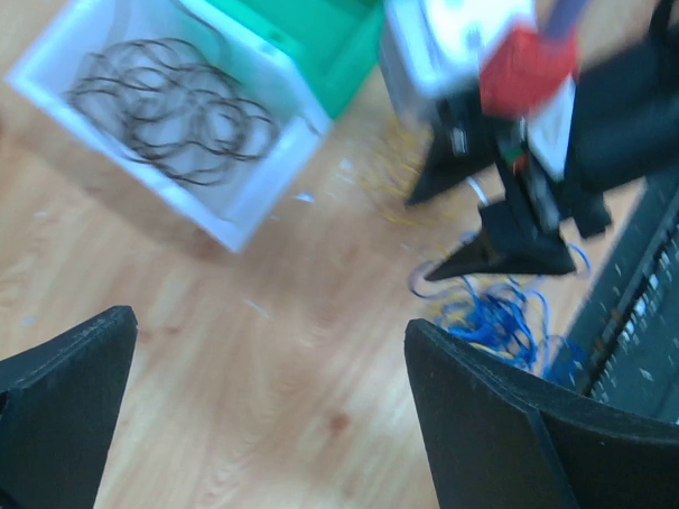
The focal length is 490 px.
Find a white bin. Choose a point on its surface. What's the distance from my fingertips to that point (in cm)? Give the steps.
Where the fingertips would meet: pixel (268, 324), depth ≈ 14.9 cm
White bin: pixel (231, 207), depth ≈ 33.1 cm
Forward = object depth - fingertip depth = 33.1 - 14.9 = 18.2 cm
Right of the fingertips ≈ -2.6 cm
Down from the fingertips ≈ -5.7 cm
Straight-line distance = sqrt(forward^2 + right^2 + down^2) = sqrt(18.2^2 + (-2.6)^2 + (-5.7)^2) = 19.2 cm
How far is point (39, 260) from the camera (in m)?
0.373
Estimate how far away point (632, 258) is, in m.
0.376
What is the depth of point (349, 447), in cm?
35.7
